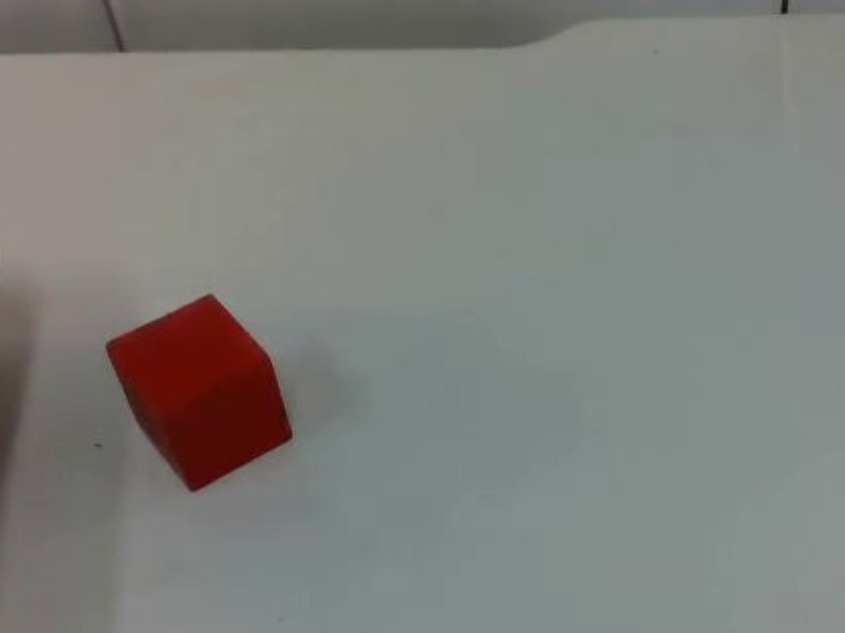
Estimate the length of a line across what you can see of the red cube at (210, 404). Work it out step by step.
Actual span: about 6.7 cm
Edges: (166, 315), (240, 464)
Apparent span = sqrt((240 - 166)^2 + (464 - 315)^2) = 166 px
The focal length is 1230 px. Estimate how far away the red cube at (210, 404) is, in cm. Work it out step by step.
Depth = focal length * actual span / apparent span = 1230 * 6.7 / 166 = 49.6 cm
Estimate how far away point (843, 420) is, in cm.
52.4
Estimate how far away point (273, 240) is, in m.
0.62
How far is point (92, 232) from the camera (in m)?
0.63
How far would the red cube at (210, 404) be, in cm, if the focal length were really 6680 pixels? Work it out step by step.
Depth = focal length * actual span / apparent span = 6680 * 6.7 / 166 = 269.6 cm
